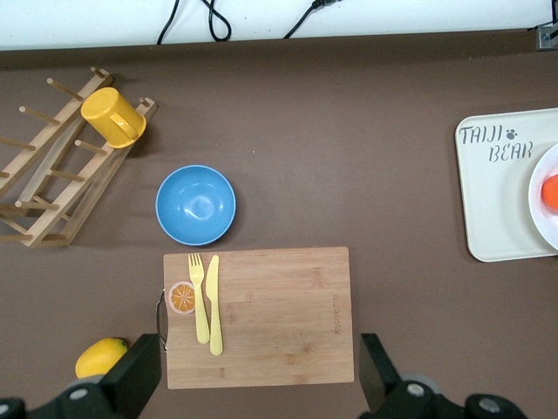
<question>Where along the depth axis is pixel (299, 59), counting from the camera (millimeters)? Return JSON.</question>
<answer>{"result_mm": 629}</answer>
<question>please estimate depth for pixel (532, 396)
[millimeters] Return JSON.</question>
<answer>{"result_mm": 598}</answer>
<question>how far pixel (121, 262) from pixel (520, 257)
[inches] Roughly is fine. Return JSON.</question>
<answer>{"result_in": 29}</answer>
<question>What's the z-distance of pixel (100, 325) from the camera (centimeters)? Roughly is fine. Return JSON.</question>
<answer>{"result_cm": 61}</answer>
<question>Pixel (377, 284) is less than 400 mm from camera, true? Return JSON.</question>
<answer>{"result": false}</answer>
